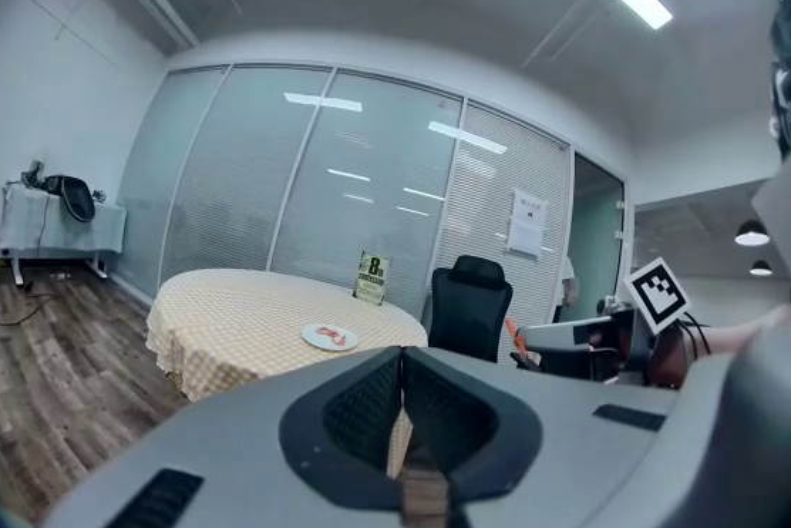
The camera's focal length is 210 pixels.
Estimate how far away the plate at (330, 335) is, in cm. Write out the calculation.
True size ~ 15.0 cm
Edge pixels: (301, 334), (357, 341)
Size in the image = sqrt((357 - 301)**2 + (341 - 334)**2) = 56 px
Depth = focal length * true size / size in the image = 210 * 15.0 / 56 = 56.2 cm
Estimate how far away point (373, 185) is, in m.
1.439
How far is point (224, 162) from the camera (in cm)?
136.1
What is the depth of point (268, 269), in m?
1.349
